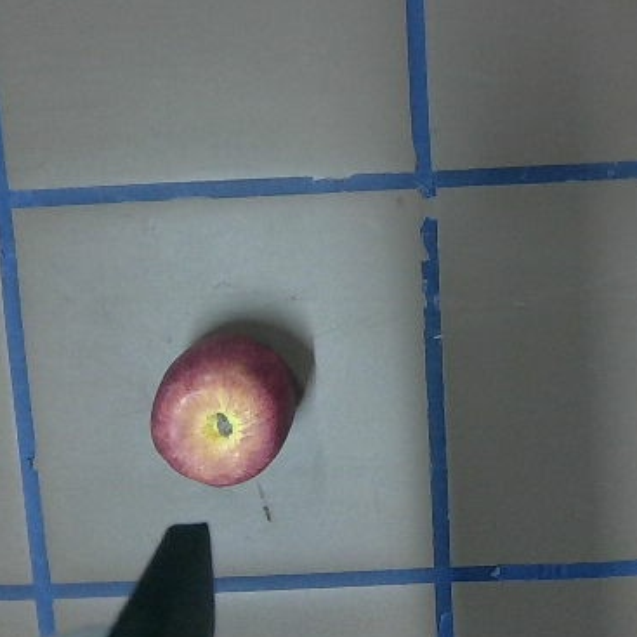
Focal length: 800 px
the red apple at (x=224, y=401) horizontal offset from tool tip:
3.9 inches left.
remaining end effector advance to the red apple at (x=224, y=401):
9.5 inches.
